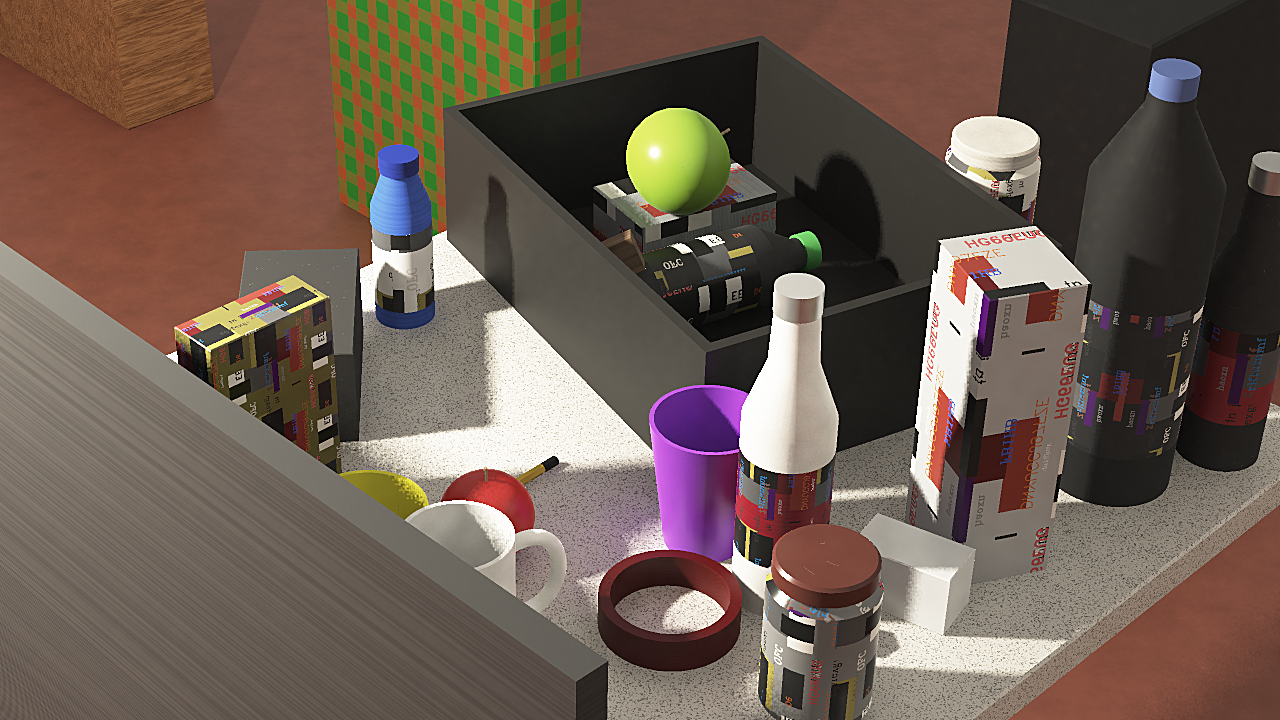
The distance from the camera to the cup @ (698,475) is 1.36 m.
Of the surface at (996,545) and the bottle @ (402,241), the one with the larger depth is the bottle @ (402,241).
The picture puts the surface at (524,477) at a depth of 1.48 m.
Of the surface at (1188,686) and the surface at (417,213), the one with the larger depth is the surface at (1188,686).
